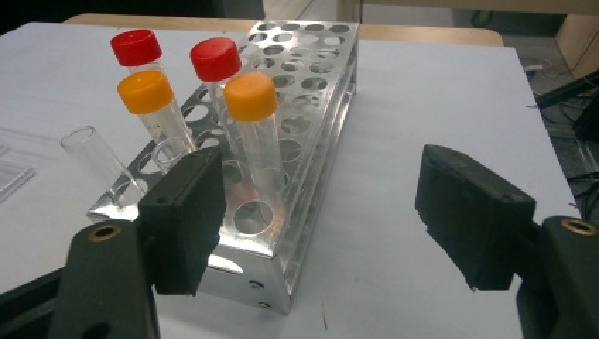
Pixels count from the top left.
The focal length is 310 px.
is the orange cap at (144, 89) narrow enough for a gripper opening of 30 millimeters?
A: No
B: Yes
B
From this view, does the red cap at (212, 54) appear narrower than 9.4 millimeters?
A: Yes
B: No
B
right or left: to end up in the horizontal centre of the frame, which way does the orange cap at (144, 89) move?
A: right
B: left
A
